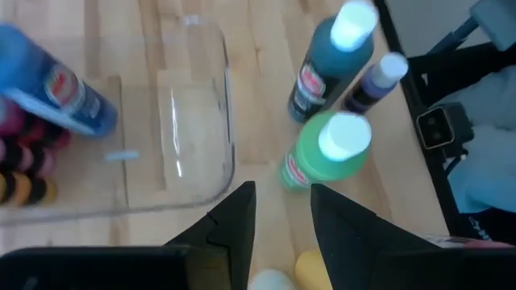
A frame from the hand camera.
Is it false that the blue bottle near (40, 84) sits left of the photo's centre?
No
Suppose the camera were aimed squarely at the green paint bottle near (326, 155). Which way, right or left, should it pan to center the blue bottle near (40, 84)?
Left
